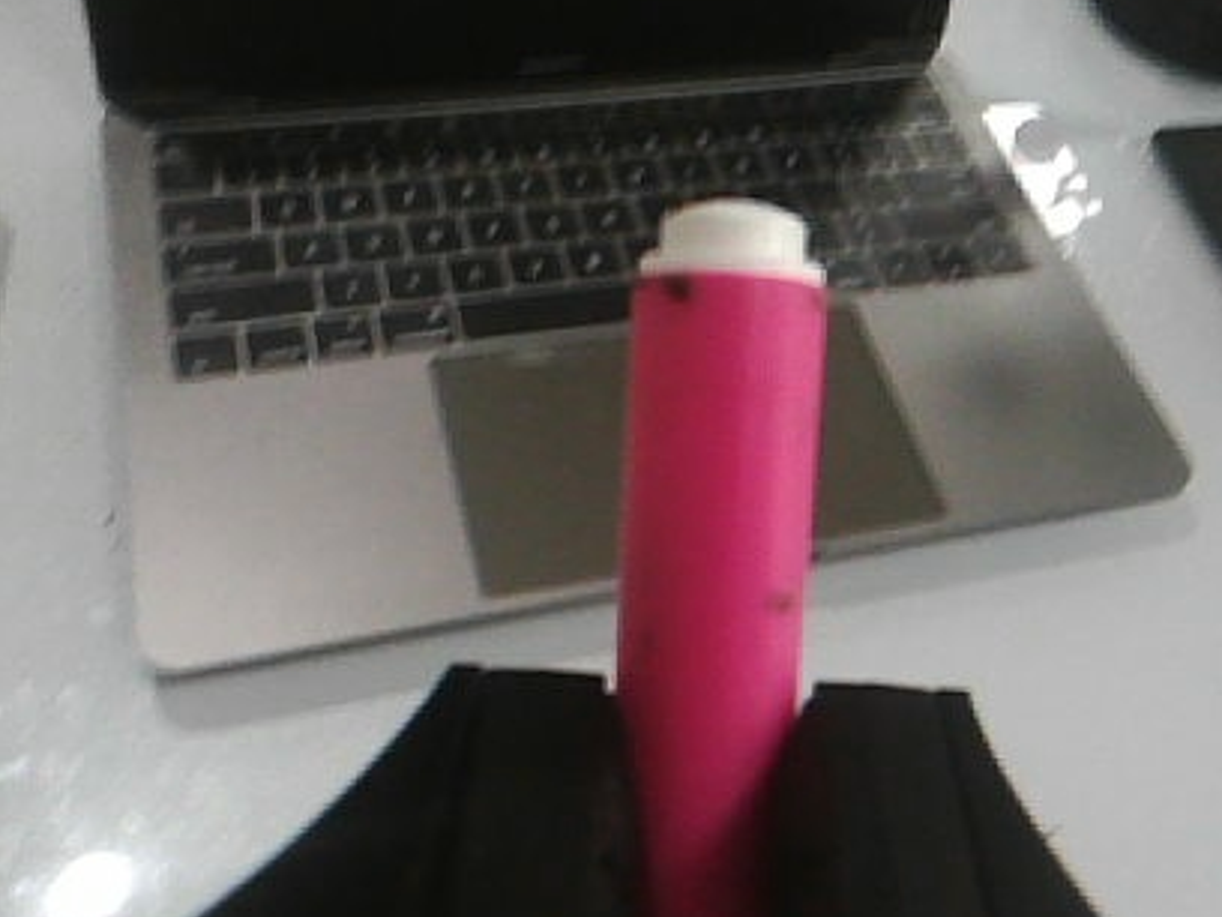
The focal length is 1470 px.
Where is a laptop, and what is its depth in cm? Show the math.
Location: (423, 55)
Endpoints: (113, 241), (998, 154)
Size in pixels = √((998 − 113)² + (241 − 154)²) = 889 px
Physical size ≈ 30.1 cm
Depth = focal length × physical size / size in pixels = 1470 × 30.1 / 889 = 49.8 cm
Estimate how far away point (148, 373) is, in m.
0.416
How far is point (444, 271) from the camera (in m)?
0.458
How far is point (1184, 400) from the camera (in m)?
0.482
